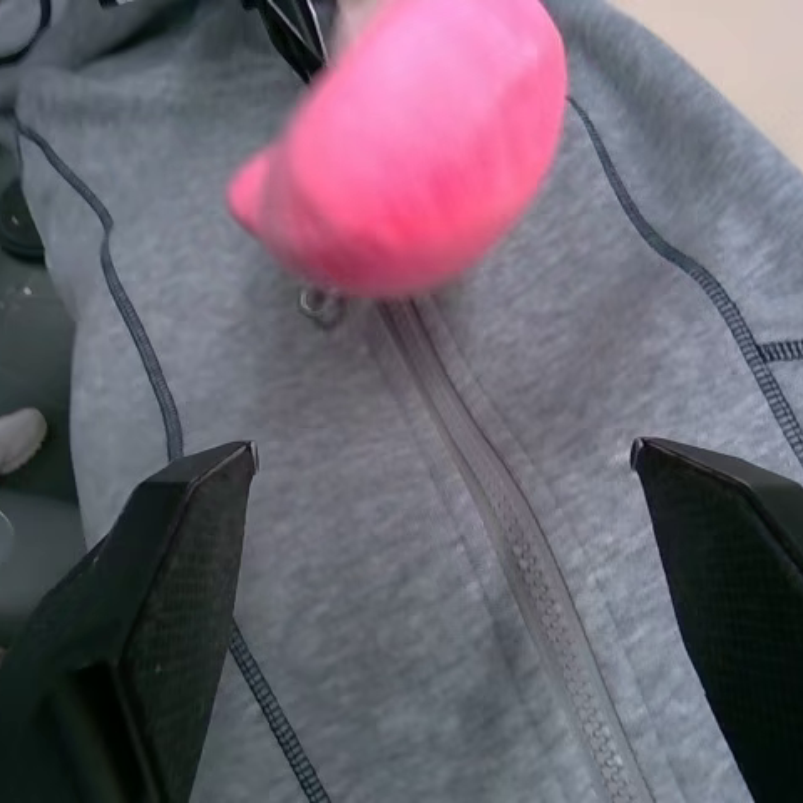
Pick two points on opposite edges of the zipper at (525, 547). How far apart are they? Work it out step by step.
Physical span ≈ 1.3 cm
Edges: (501, 559), (545, 539)
Span in the image = √((545 − 501)² + (559 − 539)²) = 48 px
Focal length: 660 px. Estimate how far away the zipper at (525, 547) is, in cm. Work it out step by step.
Depth = focal length × physical span ÷ span in the image = 660 × 1.3 ÷ 48 = 17.9 cm
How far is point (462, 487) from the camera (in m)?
0.190
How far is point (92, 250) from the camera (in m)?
0.283
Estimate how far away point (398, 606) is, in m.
0.176
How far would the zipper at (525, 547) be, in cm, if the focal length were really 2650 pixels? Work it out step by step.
Depth = focal length × physical span ÷ span in the image = 2650 × 1.3 ÷ 48 = 71.8 cm
